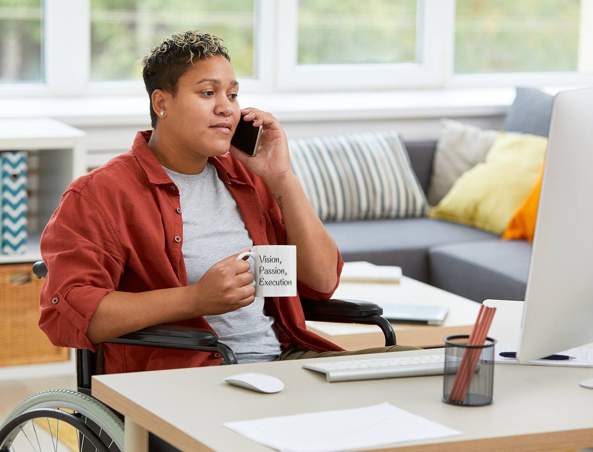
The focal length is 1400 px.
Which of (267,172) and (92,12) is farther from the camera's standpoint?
(92,12)

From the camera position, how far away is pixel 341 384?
205cm

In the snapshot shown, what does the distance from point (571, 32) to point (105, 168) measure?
20.0ft

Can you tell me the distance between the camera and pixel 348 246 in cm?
581

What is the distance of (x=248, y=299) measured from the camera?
260 cm

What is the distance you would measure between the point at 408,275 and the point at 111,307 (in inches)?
140

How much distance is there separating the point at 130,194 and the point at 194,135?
0.78 feet

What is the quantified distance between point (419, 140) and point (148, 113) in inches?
66.8

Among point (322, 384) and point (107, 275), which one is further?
point (107, 275)

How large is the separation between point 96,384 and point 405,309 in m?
2.04

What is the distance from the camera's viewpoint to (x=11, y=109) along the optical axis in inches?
239

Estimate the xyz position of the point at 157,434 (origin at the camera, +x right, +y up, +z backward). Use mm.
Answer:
(-176, -266, -1782)

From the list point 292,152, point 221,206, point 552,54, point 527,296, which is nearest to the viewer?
point 527,296

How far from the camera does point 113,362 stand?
272 centimetres

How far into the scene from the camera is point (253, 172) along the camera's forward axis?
3.28 m

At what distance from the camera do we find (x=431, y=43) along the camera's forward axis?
7829 mm

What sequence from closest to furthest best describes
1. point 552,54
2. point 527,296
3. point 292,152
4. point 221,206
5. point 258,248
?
1. point 527,296
2. point 258,248
3. point 221,206
4. point 292,152
5. point 552,54

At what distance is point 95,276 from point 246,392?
0.71m

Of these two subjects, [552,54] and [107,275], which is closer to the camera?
[107,275]

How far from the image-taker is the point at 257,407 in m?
1.85

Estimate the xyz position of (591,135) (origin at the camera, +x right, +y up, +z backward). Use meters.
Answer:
(0.39, 0.12, -1.87)

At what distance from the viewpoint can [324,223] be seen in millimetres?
6457

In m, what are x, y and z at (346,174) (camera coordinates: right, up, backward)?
(0.23, 0.24, -6.55)
